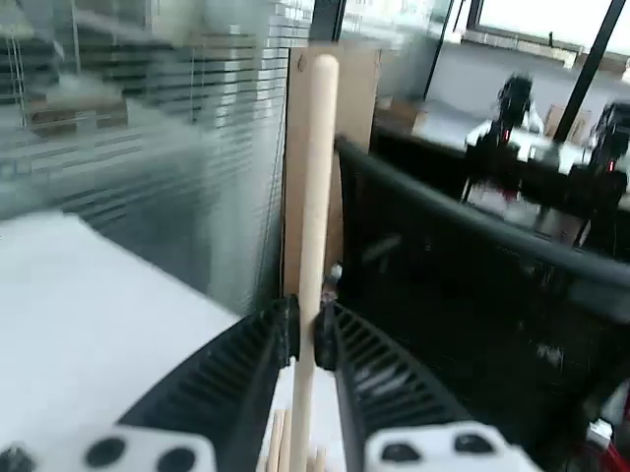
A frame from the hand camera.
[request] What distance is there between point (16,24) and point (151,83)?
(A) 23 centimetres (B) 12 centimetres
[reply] (A)
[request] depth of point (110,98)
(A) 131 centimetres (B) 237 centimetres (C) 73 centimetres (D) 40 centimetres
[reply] (C)
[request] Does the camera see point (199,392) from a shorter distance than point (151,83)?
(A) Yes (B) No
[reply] (A)
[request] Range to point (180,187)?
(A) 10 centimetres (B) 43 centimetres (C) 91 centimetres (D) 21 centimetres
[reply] (C)
